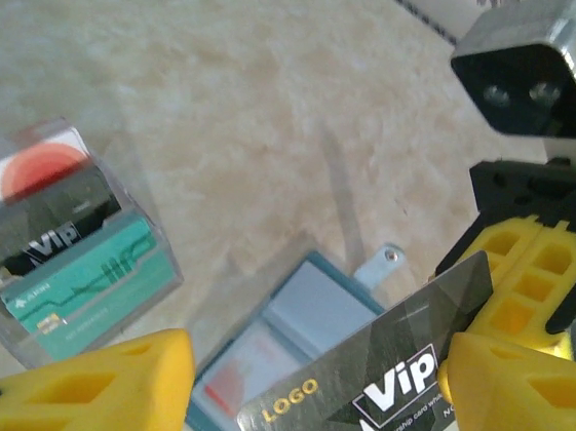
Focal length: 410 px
<question>For someone standing behind the camera and facing the same way, is the teal-green card near (x=88, y=288) to their right or left of the dark card near (x=376, y=391)?</question>
<answer>left</answer>
<question>If both were identical tools, which would look larger to this wrist camera, the teal-green card near (x=88, y=288) or the dark card near (x=376, y=391)?</question>
<answer>the dark card</answer>
<question>If the image were displayed upside down on a monitor, which of the teal-green card near (x=88, y=288) or the red-and-white card near (x=42, y=164) would a viewer see further up the screen?</question>
<answer>the teal-green card</answer>
<question>After rotating the image 360 degrees, does the dark card near (x=376, y=391) appear to the left of the teal-green card near (x=88, y=288)?</question>
<answer>no</answer>
<question>A rangefinder aimed at the red-and-white card near (x=42, y=164) accidentally measured the dark card near (x=376, y=391) instead. Is the resulting reading for the red-and-white card near (x=42, y=164) too high or too low?</question>
<answer>too low</answer>
